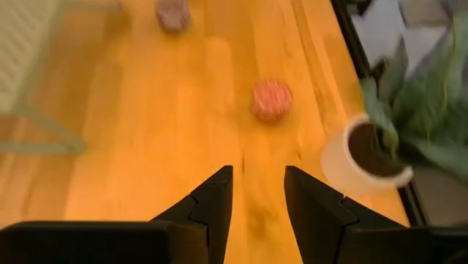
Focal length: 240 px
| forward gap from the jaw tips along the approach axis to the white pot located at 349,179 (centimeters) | 18.3 |
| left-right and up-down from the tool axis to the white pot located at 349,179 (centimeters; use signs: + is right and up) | [14.3, -11.0] |
